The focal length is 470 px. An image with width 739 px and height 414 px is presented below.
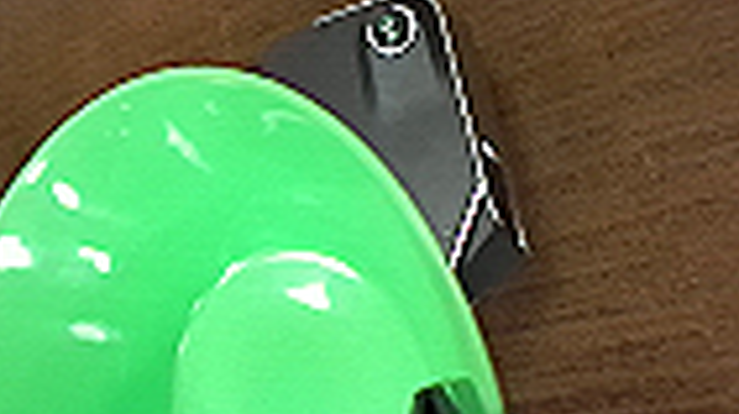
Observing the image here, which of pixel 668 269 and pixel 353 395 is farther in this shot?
pixel 668 269

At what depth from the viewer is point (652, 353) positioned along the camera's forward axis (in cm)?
65.1

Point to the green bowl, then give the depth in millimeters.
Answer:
[201, 269], 204 millimeters

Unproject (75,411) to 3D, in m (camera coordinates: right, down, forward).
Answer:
(-0.114, 0.080, 0.187)

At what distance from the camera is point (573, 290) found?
26.98 inches

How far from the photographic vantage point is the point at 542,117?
0.703m

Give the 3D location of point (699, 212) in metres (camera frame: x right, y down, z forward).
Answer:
(0.455, 0.007, 0.646)

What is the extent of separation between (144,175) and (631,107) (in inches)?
26.80

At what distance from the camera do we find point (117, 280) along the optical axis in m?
0.197

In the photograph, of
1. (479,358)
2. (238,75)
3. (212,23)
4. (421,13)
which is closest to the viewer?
(479,358)

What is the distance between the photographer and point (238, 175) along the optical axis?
191 mm

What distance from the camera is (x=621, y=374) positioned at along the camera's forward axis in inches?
26.46

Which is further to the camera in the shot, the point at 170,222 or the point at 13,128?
the point at 13,128

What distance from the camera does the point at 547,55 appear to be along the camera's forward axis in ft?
2.317

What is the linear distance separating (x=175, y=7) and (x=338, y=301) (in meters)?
1.122

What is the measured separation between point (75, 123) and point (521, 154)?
0.625 m

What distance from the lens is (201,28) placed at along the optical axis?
3.443 feet

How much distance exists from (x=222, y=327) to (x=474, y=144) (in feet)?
1.470
